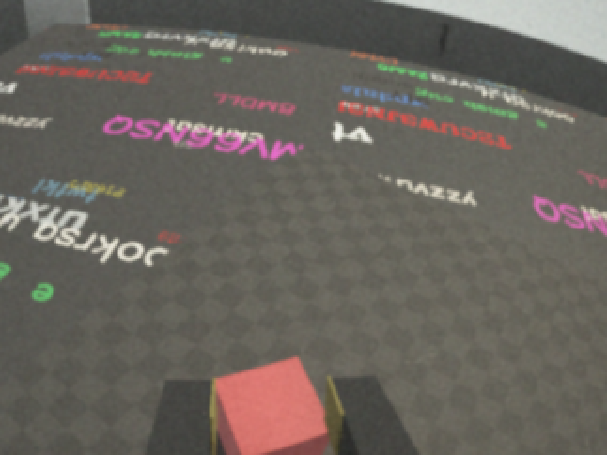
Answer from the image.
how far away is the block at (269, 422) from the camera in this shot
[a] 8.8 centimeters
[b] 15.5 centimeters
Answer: [b] 15.5 centimeters
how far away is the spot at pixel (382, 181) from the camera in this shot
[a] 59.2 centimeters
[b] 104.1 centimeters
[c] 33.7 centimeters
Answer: [c] 33.7 centimeters
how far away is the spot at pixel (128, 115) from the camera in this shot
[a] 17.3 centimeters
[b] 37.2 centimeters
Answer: [b] 37.2 centimeters
